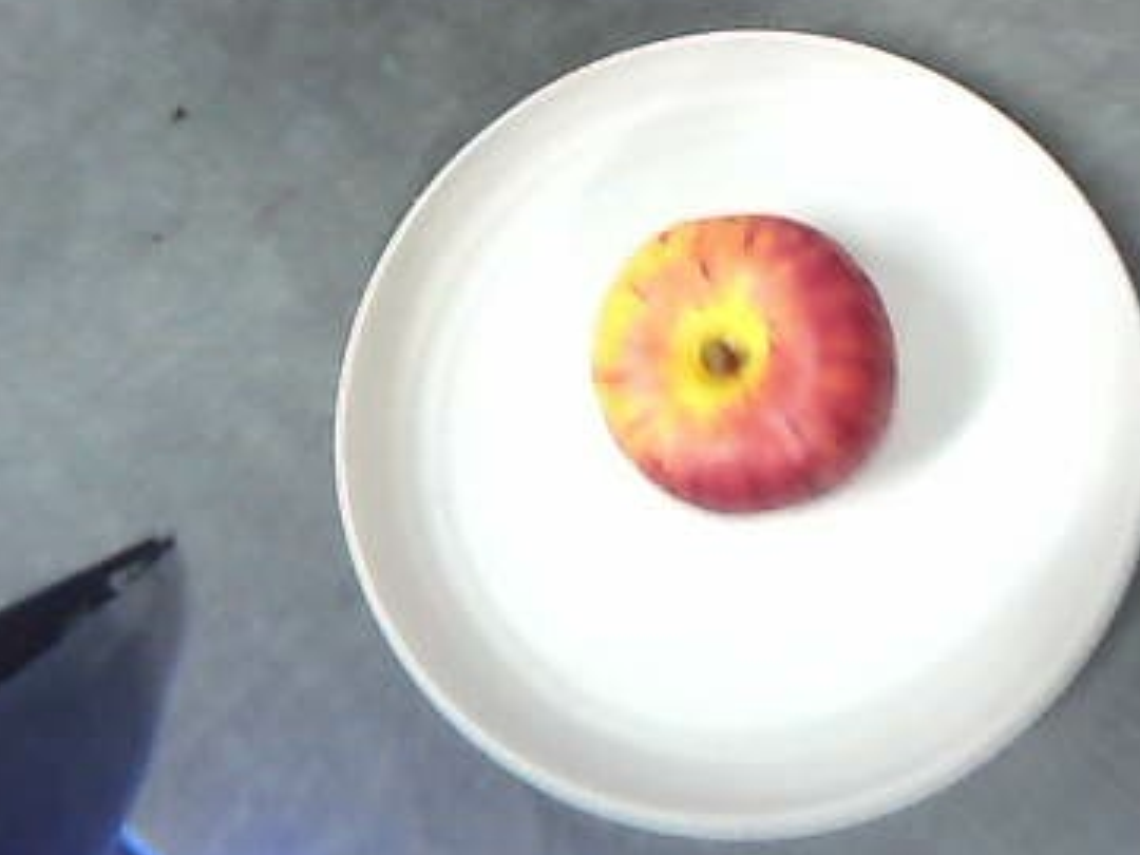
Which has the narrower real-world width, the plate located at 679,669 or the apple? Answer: the apple
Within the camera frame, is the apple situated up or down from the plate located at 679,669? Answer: up
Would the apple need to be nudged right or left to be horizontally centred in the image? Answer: left
